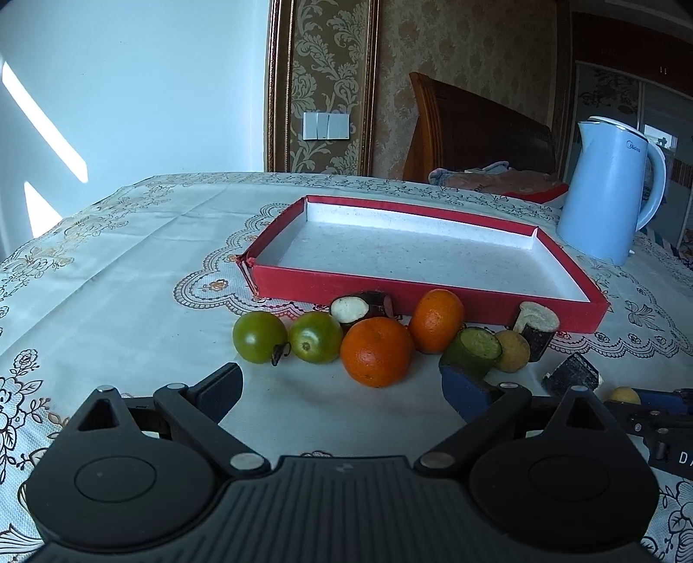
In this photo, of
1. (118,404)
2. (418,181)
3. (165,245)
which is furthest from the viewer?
(418,181)

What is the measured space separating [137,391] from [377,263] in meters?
0.24

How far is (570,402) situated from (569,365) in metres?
0.12

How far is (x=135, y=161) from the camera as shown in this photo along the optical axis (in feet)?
2.36

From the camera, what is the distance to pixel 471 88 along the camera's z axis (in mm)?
1355

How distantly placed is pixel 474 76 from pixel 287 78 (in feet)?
3.67

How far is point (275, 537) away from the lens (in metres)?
0.04

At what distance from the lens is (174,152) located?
775mm

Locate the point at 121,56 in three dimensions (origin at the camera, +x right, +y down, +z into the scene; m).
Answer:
(-0.590, -0.620, 0.540)

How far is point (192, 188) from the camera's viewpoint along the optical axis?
55.7 cm

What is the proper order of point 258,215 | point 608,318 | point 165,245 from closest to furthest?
point 608,318 → point 165,245 → point 258,215

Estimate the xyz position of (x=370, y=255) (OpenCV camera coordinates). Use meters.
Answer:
(0.029, -0.034, 0.337)

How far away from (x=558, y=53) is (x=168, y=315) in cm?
322.9

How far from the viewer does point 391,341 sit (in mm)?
180

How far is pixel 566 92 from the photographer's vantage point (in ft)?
6.84

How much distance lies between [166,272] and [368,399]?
23.1 centimetres

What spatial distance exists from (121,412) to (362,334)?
0.14 m

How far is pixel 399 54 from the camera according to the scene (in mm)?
1024

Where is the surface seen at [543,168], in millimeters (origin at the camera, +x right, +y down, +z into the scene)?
(1508, -900, 1977)

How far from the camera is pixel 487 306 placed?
0.754ft

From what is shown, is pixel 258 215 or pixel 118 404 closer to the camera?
pixel 118 404

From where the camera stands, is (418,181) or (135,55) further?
(418,181)

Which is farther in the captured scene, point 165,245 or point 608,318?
point 165,245
